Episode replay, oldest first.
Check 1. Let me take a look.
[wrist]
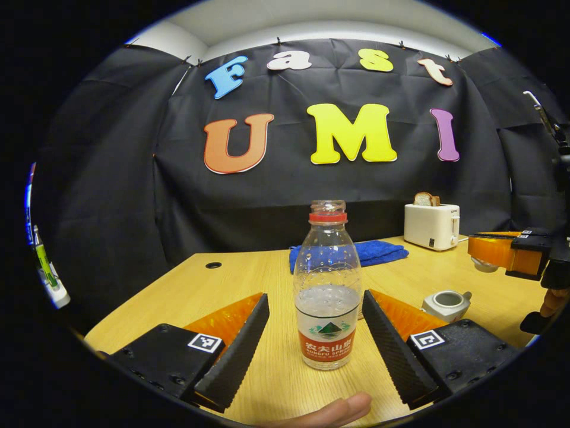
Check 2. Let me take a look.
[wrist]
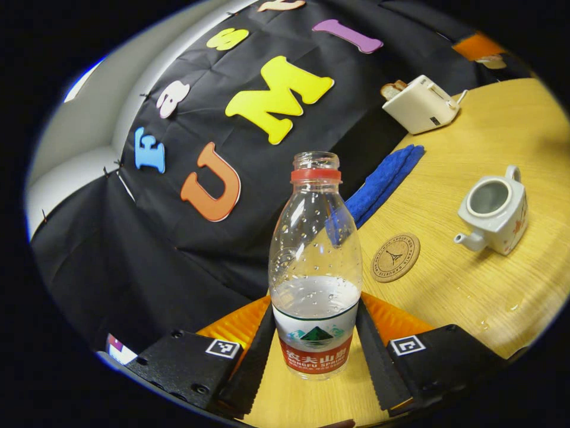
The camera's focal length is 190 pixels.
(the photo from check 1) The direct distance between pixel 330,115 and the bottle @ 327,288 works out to 71 centimetres.
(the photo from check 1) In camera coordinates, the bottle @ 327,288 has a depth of 12 centimetres.
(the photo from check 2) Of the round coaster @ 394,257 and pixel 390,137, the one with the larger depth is pixel 390,137.
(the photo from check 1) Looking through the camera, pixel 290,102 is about 64 centimetres away.
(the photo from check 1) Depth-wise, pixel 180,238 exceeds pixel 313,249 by 58 centimetres.
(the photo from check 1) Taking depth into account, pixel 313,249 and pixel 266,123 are 69 centimetres apart.
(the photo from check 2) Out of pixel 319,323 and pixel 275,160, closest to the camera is pixel 319,323.
